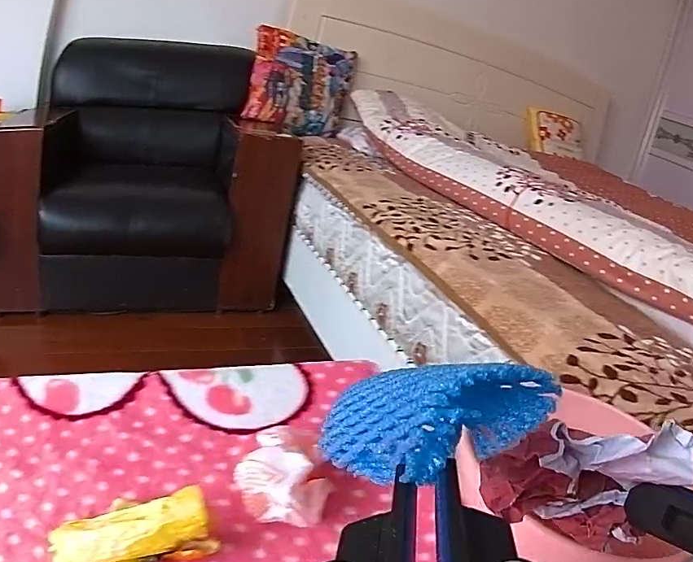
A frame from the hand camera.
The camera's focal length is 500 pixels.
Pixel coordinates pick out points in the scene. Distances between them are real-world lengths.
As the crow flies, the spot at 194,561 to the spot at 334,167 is 1.22 metres.
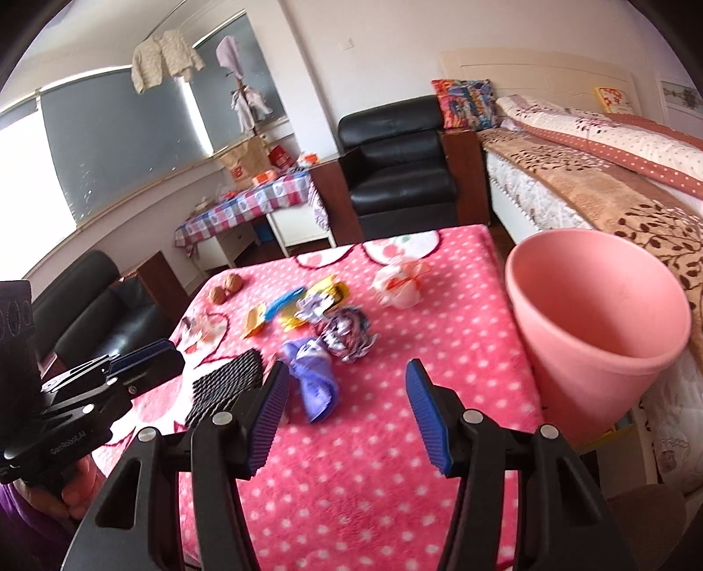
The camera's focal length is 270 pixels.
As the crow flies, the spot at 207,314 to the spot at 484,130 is 1.72 metres.
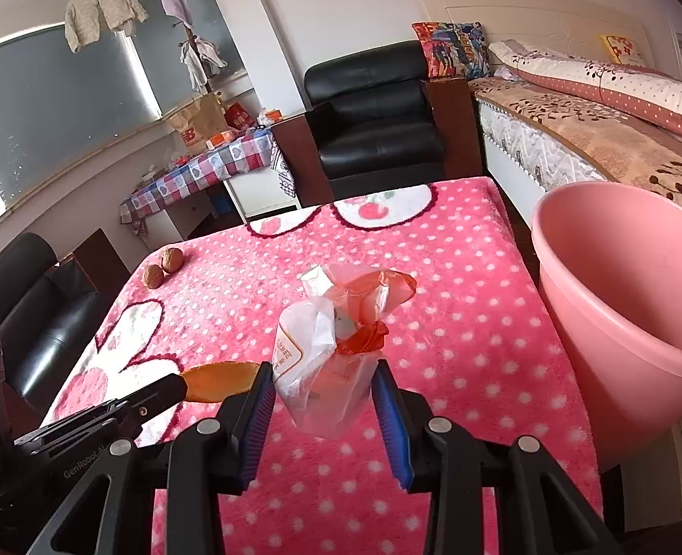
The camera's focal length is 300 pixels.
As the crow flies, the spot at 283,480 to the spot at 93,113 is 2.47 metres.
